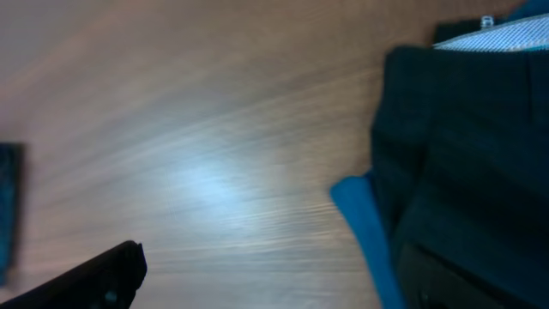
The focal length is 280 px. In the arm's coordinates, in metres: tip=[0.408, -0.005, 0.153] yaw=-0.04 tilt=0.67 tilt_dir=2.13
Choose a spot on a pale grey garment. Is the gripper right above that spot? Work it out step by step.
Pale grey garment: at (519, 35)
Spot straight below the gripper: (348, 213)
Offset right in the image ≈ 0.118 m
Offset up in the image ≈ 0.124 m
Image right, in the arm's axes = (cos(yaw), sin(yaw)) = (cos(-0.04), sin(-0.04)) = (0.999, -0.040)
Image up, in the arm's axes = (-sin(yaw), cos(yaw)) = (0.040, 0.999)
Move = offset right × image right + offset up × image up = 0.118 × (0.999, -0.040) + 0.124 × (0.040, 0.999) = (0.123, 0.119) m
New position = tip + move = (0.408, -0.005) + (0.123, 0.119) = (0.531, 0.114) m
Length of the move = √(0.123² + 0.119²) = 0.171 m
Lined up (within 0.02 m)? 0.171 ≥ 0.02, so no
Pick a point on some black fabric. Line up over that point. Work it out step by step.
Black fabric: at (460, 133)
Spot straight below the gripper: (348, 213)
Offset right in the image ≈ 0.082 m
Offset up in the image ≈ 0.060 m
Image right, in the arm's axes = (cos(yaw), sin(yaw)) = (cos(-0.04), sin(-0.04)) = (0.999, -0.040)
Image up, in the arm's axes = (-sin(yaw), cos(yaw)) = (0.040, 0.999)
Move = offset right × image right + offset up × image up = 0.082 × (0.999, -0.040) + 0.060 × (0.040, 0.999) = (0.084, 0.057) m
New position = tip + move = (0.408, -0.005) + (0.084, 0.057) = (0.492, 0.052) m
Length of the move = √(0.084² + 0.057²) = 0.102 m
Lined up already (within 0.02 m)? 0.102 ≥ 0.02, so no
